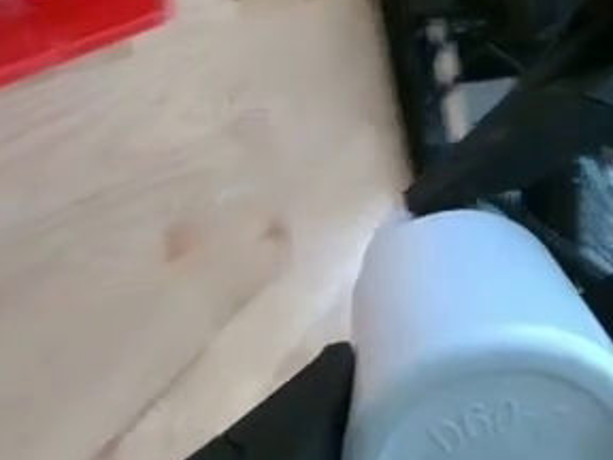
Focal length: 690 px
Input: I'd like to know the distance between the surface at column 284, row 375 and the surface at column 545, row 160. Give it in millimeters.
Output: Roughly 312 millimetres.
Input: how far is the surface at column 52, row 35 from the surface at column 288, row 365 in real life
Give it in millimeters.
Output: roughly 241 millimetres
Input: What is the distance between the camera and the surface at column 52, row 35? Give it in millimeters.
Output: 244 millimetres.
Input: Measure the straight-line distance from the surface at column 456, row 37 to the surface at column 299, row 429. Give it in millimeters.
Output: The distance is about 609 millimetres.
Input: Need depth of the surface at column 288, row 365 from the camera. Give it in millimeters.
Output: The depth is 421 millimetres.
Input: Which sits in front relative to the camera, the surface at column 456, row 37 or the surface at column 299, row 429?
Output: The surface at column 299, row 429 is closer.
Input: What's the distance from my viewpoint to the surface at column 486, row 303? Give it in millimeters.
Output: Its depth is about 87 millimetres.
Input: Report the depth value at the surface at column 284, row 375. Give it in millimeters.
Output: I'd estimate 416 millimetres.
